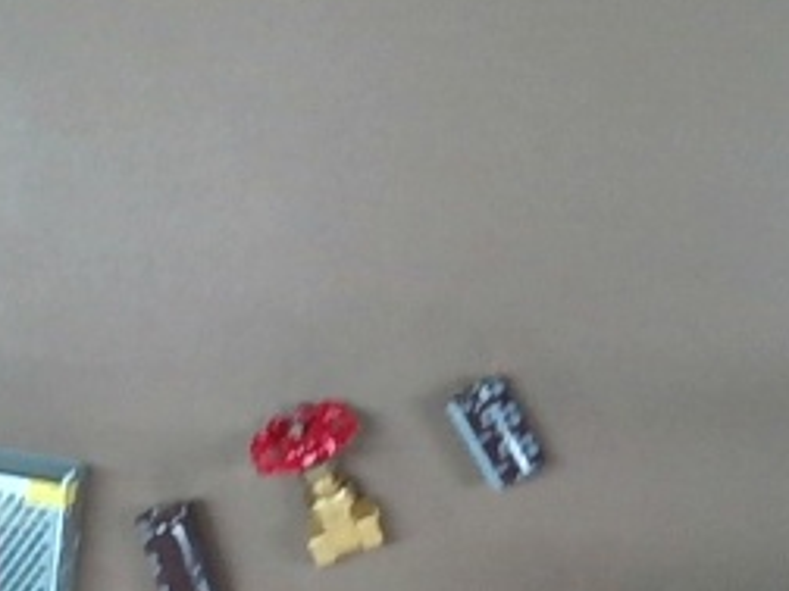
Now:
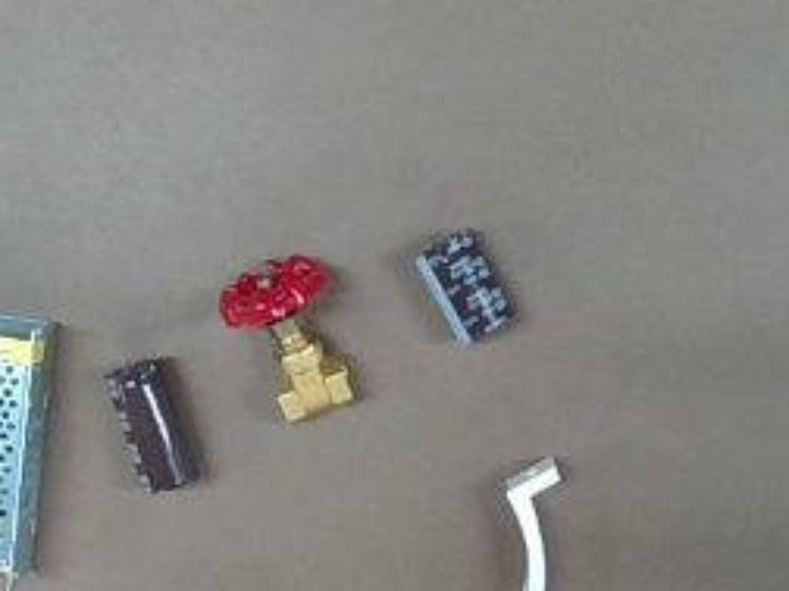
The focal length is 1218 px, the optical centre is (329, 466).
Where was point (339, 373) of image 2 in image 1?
[370, 517]
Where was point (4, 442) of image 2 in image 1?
[36, 584]
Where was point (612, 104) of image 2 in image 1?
[642, 252]
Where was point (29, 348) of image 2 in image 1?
[62, 491]
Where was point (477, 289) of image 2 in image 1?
[508, 435]
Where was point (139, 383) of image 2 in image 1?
[170, 525]
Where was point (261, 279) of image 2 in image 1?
[293, 425]
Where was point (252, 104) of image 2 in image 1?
[284, 251]
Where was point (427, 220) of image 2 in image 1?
[458, 365]
